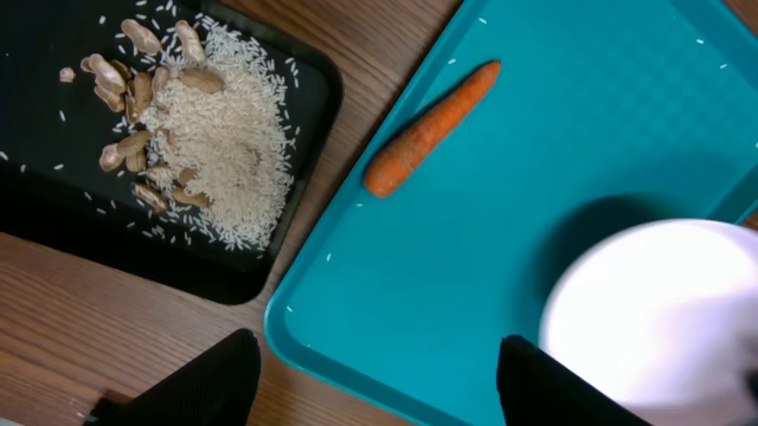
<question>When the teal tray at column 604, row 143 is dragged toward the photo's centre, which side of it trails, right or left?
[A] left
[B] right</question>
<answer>B</answer>
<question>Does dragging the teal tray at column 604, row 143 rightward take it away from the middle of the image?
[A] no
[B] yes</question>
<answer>B</answer>
